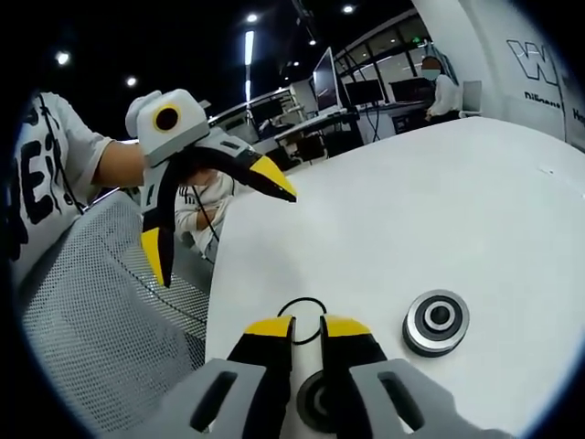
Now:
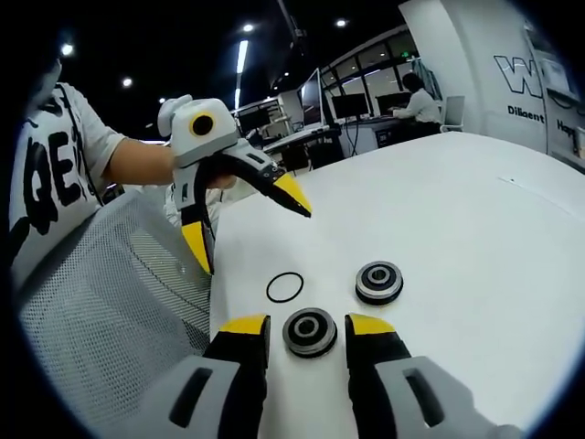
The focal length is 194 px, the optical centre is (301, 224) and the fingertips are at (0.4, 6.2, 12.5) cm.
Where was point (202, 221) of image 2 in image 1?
[161, 227]
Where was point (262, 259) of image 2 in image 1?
[260, 262]
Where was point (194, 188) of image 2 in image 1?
[159, 189]
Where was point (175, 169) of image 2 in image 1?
[145, 169]
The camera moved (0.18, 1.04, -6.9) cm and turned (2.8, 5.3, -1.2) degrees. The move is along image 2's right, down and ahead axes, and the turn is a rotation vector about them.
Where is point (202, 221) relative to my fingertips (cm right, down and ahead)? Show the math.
Same point in image 1: (161, 227)
Lens distortion: too large to triangulate
Depth ≈ 15.5 cm
Right of the camera ≈ -8.8 cm
Down from the camera ≈ -0.3 cm
From the fingertips = (right, down, depth) - fingertips = (-8.8, -0.3, 15.5) - (0.4, 6.2, 12.5) = (-9.2, -6.5, 3.0) cm
Between the fingers? no
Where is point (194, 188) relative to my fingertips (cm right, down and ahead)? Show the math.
Same point in image 1: (159, 189)
Lens distortion: too large to triangulate
Depth ≈ 17.1 cm
Right of the camera ≈ -10.8 cm
Down from the camera ≈ -3.6 cm
From the fingertips = (right, down, depth) - fingertips = (-10.8, -3.6, 17.1) - (0.4, 6.2, 12.5) = (-11.2, -9.8, 4.6) cm
Between the fingers? no
